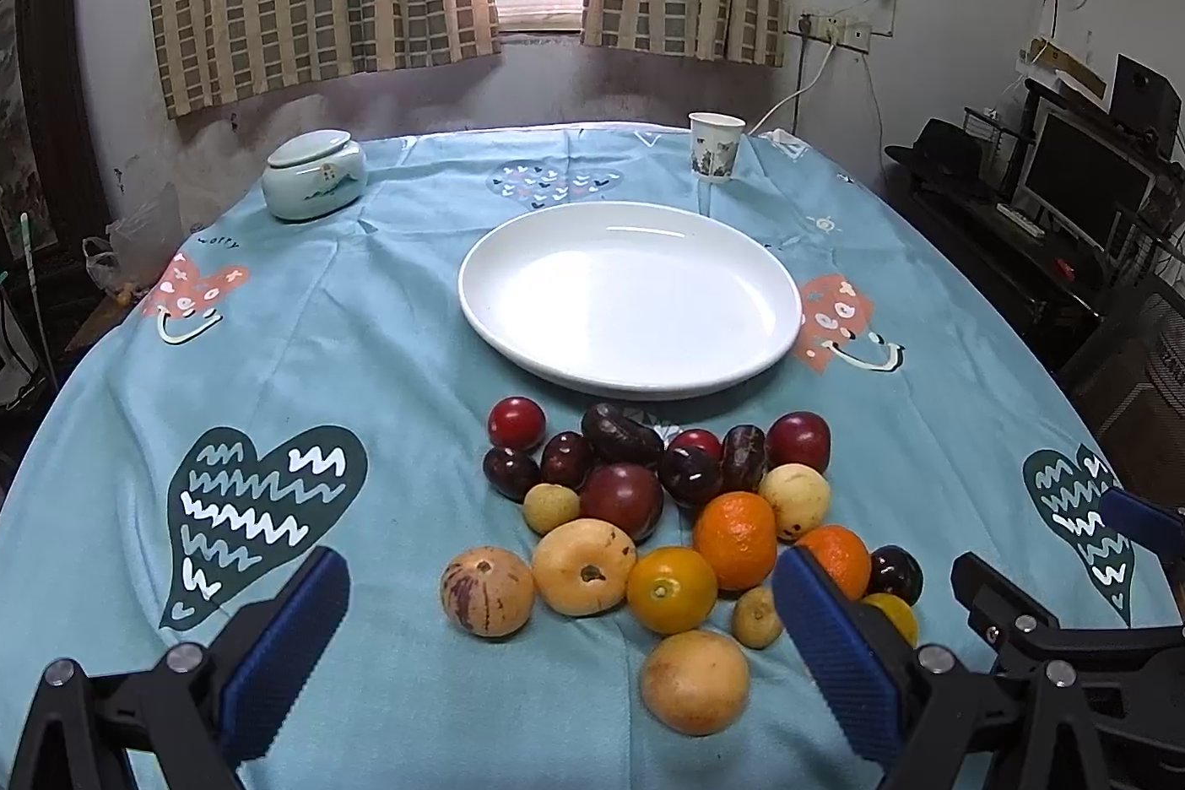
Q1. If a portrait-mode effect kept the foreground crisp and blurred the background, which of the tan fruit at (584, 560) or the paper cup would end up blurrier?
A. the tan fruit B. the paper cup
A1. B.

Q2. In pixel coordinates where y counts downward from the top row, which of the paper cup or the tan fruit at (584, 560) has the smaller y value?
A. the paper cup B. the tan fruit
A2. A.

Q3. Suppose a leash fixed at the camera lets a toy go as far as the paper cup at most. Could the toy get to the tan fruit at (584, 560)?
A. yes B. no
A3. A.

